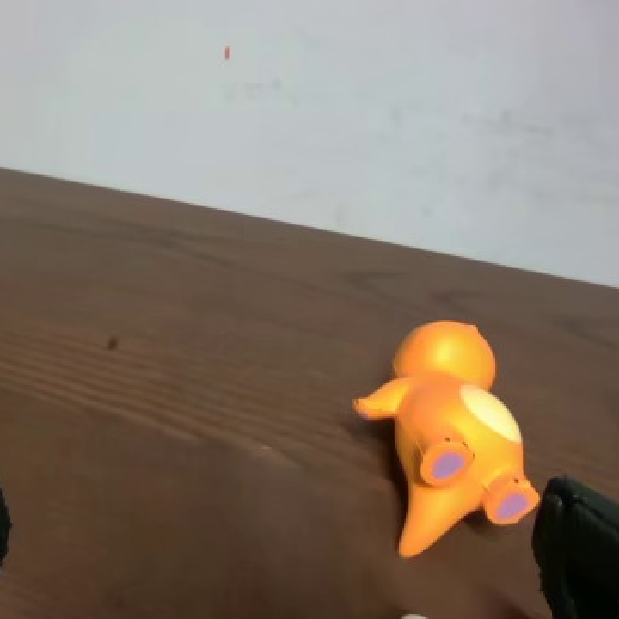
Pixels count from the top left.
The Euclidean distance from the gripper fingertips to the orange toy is 8 inches.
